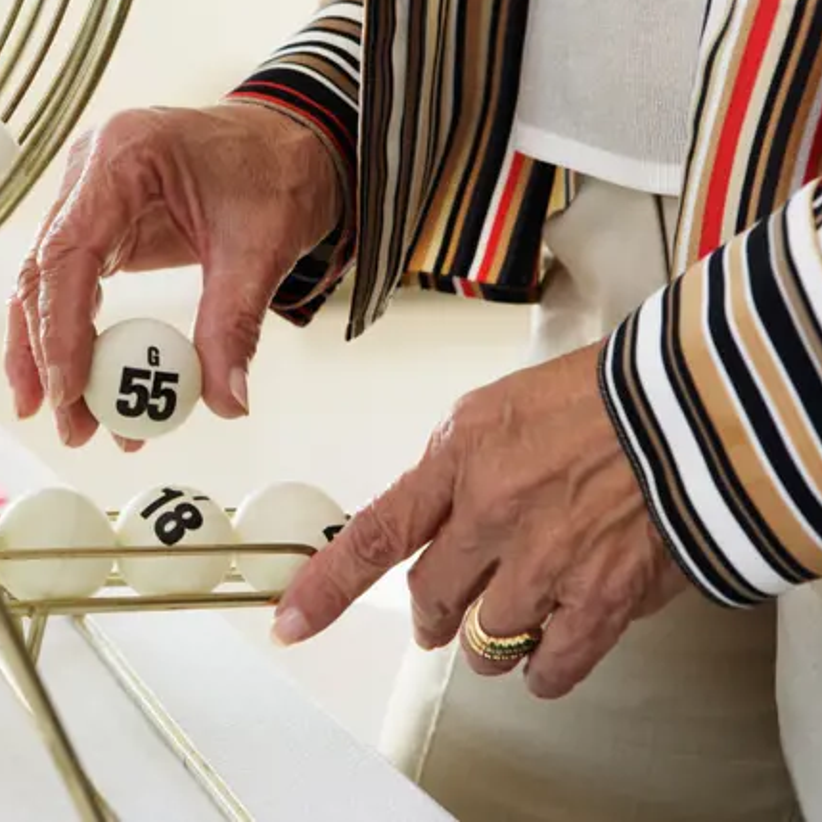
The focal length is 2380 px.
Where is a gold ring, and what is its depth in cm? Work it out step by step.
Pixel: (497, 642)
Endpoints: (466, 631), (533, 650)
Apparent size = sqrt((533 - 466)**2 + (650 - 631)**2) = 70 px
Real size ~ 2.2 cm
Distance from the camera = focal length * real size / apparent size = 2380 * 2.2 / 70 = 74.8 cm
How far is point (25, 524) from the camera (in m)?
0.74
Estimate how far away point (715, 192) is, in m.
0.79
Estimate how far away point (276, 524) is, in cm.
75.5
